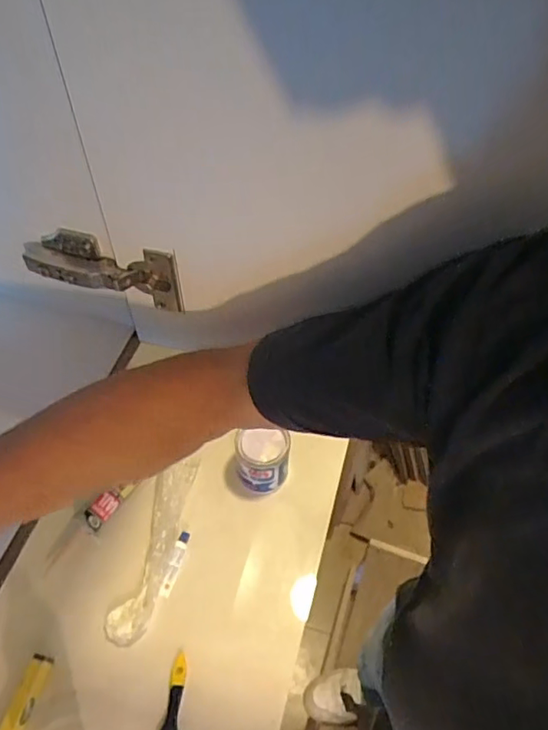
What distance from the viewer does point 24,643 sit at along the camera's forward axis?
2.774 ft

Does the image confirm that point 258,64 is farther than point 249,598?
No

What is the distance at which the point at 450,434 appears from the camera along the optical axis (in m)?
0.25

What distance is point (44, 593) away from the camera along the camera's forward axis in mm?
878

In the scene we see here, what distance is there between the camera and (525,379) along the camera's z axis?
222mm

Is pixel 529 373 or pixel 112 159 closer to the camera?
pixel 529 373

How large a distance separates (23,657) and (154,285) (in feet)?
2.42

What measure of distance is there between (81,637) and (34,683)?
0.09 m

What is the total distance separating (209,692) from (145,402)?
711 millimetres

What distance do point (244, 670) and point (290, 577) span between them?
0.18 metres

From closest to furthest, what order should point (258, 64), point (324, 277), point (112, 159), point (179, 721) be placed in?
point (258, 64)
point (112, 159)
point (324, 277)
point (179, 721)

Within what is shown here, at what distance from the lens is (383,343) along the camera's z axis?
11.38 inches

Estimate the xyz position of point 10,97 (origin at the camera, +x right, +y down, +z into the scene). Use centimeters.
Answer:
(-15.9, -16.1, 32.2)

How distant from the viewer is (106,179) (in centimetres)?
34.7

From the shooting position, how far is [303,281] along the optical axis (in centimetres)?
37.8

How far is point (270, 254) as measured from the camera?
1.222 ft

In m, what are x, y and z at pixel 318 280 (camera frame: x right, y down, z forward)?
(0.031, -0.059, 0.373)

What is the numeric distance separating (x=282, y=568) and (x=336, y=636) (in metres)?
0.90

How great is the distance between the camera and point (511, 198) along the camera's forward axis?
1.008ft

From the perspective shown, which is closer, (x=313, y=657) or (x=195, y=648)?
(x=195, y=648)

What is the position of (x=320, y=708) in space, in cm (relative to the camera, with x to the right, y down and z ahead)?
(10.5, 77.8, 120.8)

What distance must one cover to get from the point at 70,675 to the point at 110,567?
0.17m

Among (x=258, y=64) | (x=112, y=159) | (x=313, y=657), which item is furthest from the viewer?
(x=313, y=657)
